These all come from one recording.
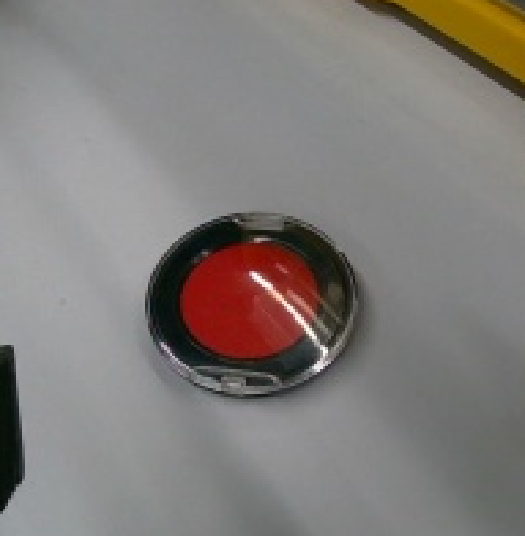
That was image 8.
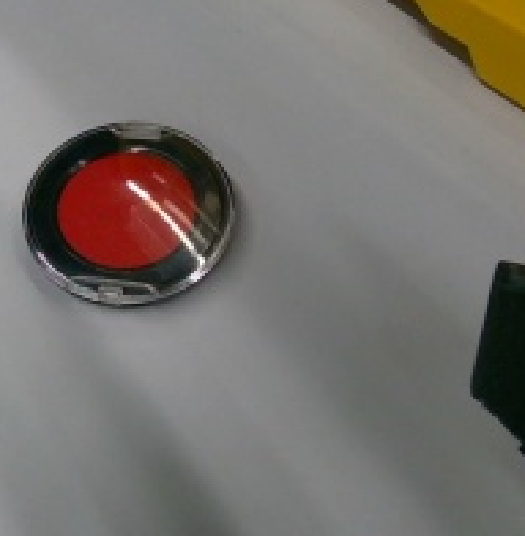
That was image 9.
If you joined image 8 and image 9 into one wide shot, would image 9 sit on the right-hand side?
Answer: yes
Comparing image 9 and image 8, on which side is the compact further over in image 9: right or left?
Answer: left
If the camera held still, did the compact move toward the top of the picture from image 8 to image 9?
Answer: yes
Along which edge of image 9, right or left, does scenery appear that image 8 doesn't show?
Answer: right
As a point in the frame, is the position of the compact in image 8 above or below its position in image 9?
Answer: below
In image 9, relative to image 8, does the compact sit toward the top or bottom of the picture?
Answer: top
